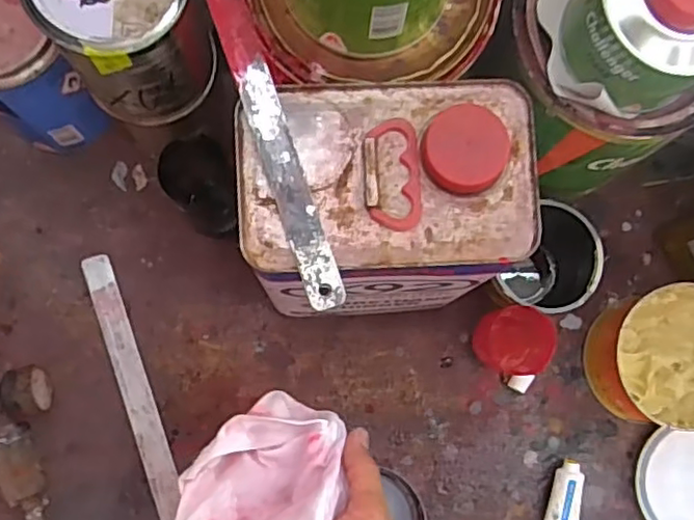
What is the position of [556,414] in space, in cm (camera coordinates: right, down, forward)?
(19.8, 14.8, 59.8)

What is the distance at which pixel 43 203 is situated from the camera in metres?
0.61

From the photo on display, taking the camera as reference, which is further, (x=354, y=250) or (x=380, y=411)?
(x=380, y=411)

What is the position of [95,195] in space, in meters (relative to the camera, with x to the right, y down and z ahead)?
(-0.231, -0.056, 0.614)

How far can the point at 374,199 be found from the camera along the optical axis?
366 mm

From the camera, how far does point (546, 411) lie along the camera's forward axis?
1.961 ft

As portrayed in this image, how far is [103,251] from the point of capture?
604mm

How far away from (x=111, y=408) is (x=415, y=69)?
0.39m

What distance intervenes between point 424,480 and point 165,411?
0.24m

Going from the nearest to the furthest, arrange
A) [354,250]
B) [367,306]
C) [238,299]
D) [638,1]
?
[354,250] → [638,1] → [367,306] → [238,299]

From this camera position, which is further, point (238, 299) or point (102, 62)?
point (238, 299)

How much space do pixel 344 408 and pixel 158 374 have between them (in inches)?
6.78

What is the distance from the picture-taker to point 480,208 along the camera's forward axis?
1.226 ft

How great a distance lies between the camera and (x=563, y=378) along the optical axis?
603 mm

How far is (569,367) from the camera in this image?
60.7cm

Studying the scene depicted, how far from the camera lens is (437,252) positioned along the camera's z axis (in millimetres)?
367

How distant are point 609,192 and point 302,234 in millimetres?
411

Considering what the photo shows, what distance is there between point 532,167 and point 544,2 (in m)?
0.16

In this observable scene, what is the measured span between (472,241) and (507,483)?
0.31 metres

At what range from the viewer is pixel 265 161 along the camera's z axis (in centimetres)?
36.7

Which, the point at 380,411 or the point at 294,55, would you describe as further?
the point at 380,411

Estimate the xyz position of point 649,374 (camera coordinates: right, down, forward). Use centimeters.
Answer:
(27.2, 10.4, 57.1)

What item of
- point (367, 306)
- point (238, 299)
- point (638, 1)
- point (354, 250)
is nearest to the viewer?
point (354, 250)
